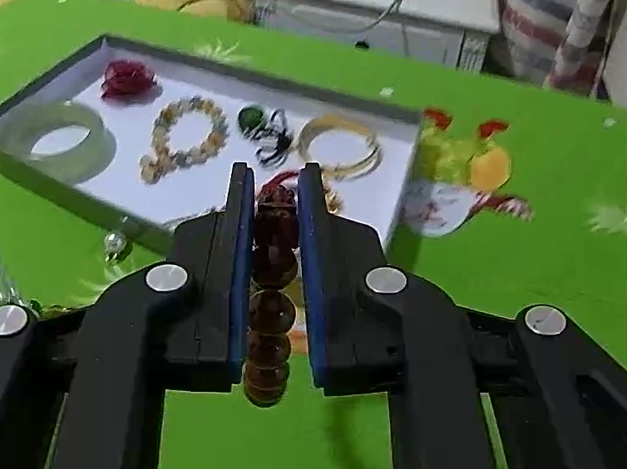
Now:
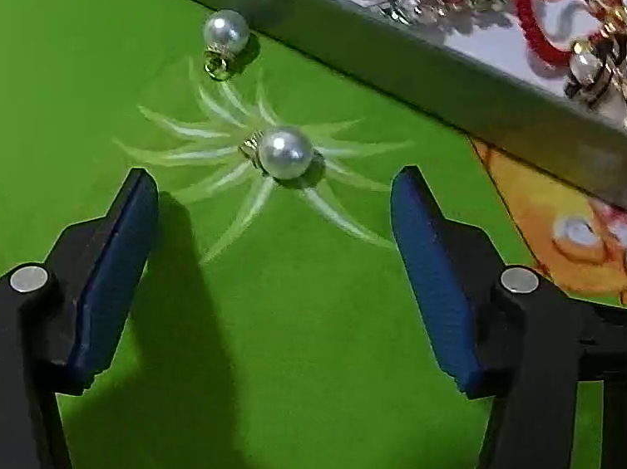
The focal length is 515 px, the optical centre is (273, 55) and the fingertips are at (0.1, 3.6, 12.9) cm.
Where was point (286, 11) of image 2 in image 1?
[144, 231]
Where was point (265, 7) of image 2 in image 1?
[134, 230]
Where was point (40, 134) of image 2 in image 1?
[25, 291]
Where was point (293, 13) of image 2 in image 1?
[148, 232]
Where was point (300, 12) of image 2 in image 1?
[149, 232]
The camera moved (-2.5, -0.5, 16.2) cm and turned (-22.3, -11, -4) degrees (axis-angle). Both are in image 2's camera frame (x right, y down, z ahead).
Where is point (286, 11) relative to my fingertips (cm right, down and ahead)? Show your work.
Match in image 1: (144, 231)
Lens distortion: too large to triangulate
Depth: about 13.9 cm
Right of the camera = (x - centre x) * depth / focal length = (286 - 273) * 13.9 / 515 = 0.4 cm
Down from the camera = (y - centre y) * depth / focal length = (11 - 55) * 13.9 / 515 = -1.2 cm
From the fingertips = (right, down, depth) - fingertips = (0.4, -1.2, 13.9) - (0.1, 3.6, 12.9) = (0.3, -4.8, 1.0) cm
Is that point where the fingertips would close? no
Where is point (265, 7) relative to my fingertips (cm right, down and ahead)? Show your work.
Match in image 1: (134, 230)
Lens distortion: too large to triangulate
Depth: about 14.3 cm
Right of the camera = (x - centre x) * depth / focal length = (265 - 273) * 14.3 / 515 = -0.2 cm
Down from the camera = (y - centre y) * depth / focal length = (7 - 55) * 14.3 / 515 = -1.3 cm
From the fingertips = (right, down, depth) - fingertips = (-0.2, -1.3, 14.3) - (0.1, 3.6, 12.9) = (-0.3, -4.9, 1.4) cm
Is that point where the fingertips would close? no
